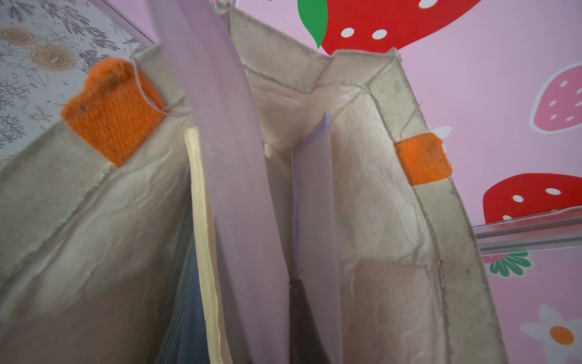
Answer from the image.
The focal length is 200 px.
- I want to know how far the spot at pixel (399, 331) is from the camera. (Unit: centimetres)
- 16 cm
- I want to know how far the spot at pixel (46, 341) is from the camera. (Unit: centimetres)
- 10 cm
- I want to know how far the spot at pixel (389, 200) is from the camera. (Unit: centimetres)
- 20 cm
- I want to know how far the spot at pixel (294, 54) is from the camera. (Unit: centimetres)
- 13 cm
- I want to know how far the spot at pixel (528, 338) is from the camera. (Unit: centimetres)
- 26 cm
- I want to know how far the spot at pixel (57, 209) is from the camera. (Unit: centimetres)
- 9 cm
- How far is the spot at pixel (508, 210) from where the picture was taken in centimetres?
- 31 cm
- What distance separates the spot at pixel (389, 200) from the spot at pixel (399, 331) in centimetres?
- 10 cm
